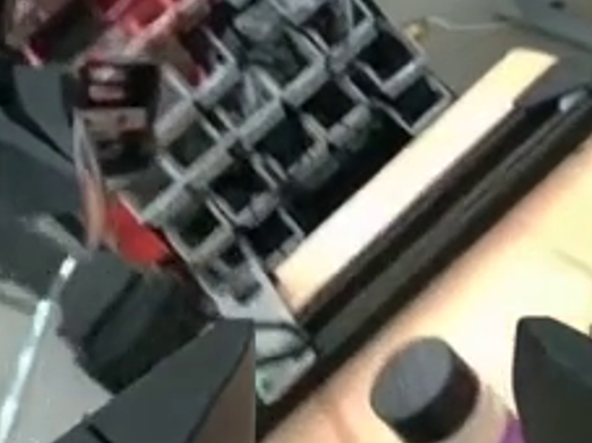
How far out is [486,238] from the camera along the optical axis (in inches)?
23.45

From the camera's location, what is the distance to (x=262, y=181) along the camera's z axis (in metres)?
2.252

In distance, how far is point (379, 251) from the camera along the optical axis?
637mm

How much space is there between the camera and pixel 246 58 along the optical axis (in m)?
2.172

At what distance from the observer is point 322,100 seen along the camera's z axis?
223.9 cm

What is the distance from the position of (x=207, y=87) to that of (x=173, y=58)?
11.7cm

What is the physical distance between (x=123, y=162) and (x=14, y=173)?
0.093 m

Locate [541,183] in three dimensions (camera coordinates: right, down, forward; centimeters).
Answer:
(17.4, -2.7, 59.8)

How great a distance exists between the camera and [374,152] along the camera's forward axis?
7.565ft

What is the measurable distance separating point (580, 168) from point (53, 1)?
5.693 feet

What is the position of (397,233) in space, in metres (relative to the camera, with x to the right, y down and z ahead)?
(0.077, 0.009, 0.638)

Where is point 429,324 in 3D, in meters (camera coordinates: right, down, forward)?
(0.090, 0.069, 0.571)

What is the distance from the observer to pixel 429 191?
0.649 m

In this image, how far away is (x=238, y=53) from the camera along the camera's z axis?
7.112 ft

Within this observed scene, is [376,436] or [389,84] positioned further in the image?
[389,84]

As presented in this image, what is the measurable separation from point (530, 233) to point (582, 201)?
40mm

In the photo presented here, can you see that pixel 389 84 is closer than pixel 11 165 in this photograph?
No

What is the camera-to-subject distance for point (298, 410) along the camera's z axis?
599 mm

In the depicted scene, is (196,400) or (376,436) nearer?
(196,400)

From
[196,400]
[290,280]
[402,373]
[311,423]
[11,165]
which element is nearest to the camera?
[196,400]

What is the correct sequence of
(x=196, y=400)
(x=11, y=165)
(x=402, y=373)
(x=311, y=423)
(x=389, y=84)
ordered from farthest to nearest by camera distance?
(x=389, y=84)
(x=311, y=423)
(x=402, y=373)
(x=11, y=165)
(x=196, y=400)

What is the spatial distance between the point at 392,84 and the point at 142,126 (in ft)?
6.217

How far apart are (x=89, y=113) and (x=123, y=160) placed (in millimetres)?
34
